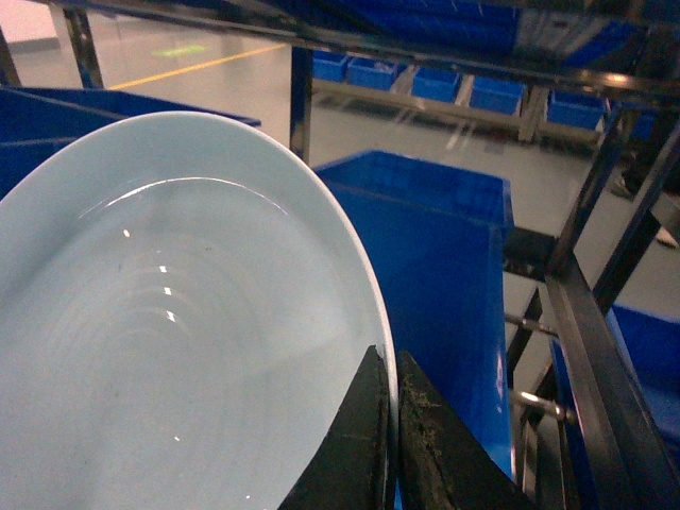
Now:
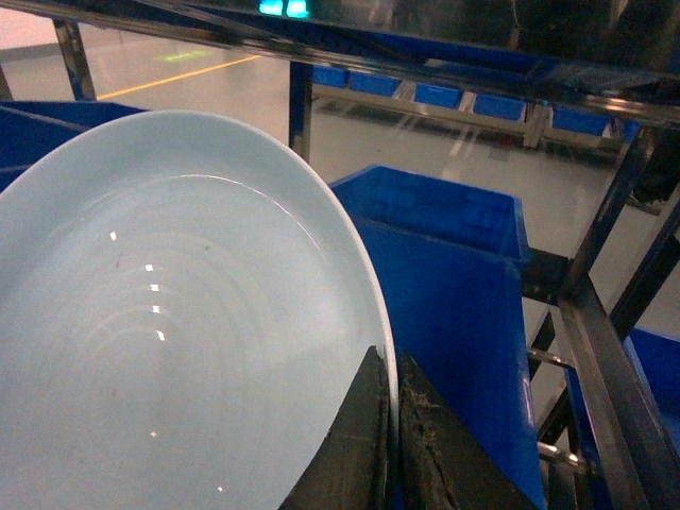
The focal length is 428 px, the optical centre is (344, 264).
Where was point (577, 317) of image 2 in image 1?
[562, 292]
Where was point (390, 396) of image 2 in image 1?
on the gripper
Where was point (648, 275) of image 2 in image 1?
[628, 251]
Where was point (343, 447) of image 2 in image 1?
on the gripper
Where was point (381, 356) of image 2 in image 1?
on the gripper
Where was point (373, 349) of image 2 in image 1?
on the gripper
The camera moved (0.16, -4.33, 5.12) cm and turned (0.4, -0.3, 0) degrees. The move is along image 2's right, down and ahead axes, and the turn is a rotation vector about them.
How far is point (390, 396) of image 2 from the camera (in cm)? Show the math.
Same point in image 1: it moves with the camera, so can't triangulate
Depth ≈ 8.5 cm
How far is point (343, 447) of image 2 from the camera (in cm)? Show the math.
Same point in image 1: it moves with the camera, so can't triangulate
Depth ≈ 6.9 cm
